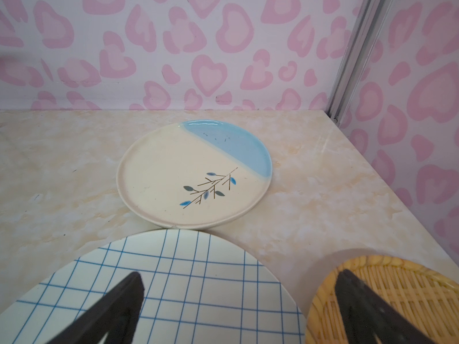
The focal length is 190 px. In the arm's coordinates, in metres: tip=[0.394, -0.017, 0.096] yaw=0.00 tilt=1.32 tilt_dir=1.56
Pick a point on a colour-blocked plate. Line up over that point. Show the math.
Colour-blocked plate: pixel (194, 174)
Going straight down, the gripper lands at: (232, 329)
Error right in the image ≈ -0.054 m
Error up in the image ≈ 0.160 m
Image right, in the arm's axes = (cos(yaw), sin(yaw)) = (cos(0.00), sin(0.00)) = (1.000, 0.000)
Image up, in the arm's axes = (-sin(yaw), cos(yaw)) = (0.000, 1.000)
Move = error right × image right + error up × image up = -0.054 × (1.000, 0.000) + 0.160 × (0.000, 1.000) = (-0.054, 0.160) m
New position = tip + move = (0.394, -0.017) + (-0.054, 0.160) = (0.340, 0.143) m
Distance to move = √((-0.054)² + 0.160²) = 0.169 m
Already lined up (within 0.02 m)? 0.169 ≥ 0.02, so no
